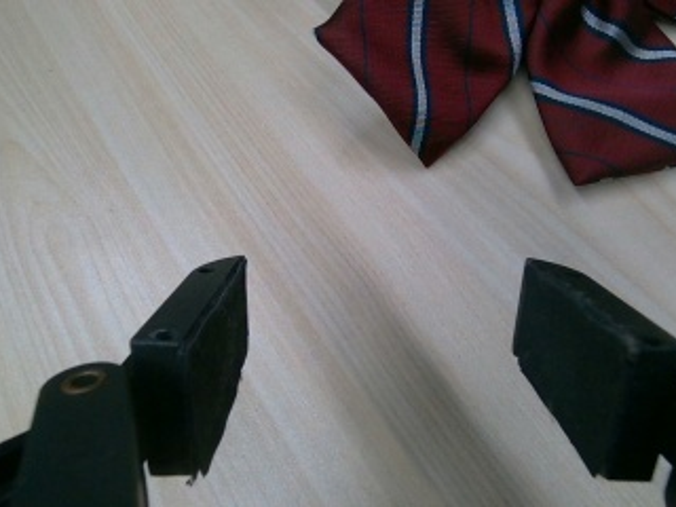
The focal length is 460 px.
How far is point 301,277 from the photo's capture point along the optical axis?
0.163 m

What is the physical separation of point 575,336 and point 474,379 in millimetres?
74

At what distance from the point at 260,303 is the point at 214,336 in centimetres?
8.3

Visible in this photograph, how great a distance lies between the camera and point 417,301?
0.513 feet

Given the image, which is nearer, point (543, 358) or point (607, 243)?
point (543, 358)

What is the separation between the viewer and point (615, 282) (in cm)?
15.1

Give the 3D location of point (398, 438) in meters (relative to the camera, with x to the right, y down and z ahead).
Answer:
(0.019, 0.058, 0.144)

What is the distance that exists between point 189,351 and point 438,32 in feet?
0.453

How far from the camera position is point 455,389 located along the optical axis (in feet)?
0.480

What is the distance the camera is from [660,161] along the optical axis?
0.155 metres

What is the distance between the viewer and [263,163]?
179 mm

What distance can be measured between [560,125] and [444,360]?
0.090 meters

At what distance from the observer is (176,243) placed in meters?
0.173

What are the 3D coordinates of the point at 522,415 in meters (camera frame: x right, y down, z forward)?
(0.057, 0.050, 0.142)

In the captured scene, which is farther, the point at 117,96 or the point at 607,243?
the point at 117,96

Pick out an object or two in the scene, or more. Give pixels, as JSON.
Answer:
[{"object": "red striped bow tie", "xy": [569, 72]}]

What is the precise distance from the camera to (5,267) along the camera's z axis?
0.178 metres
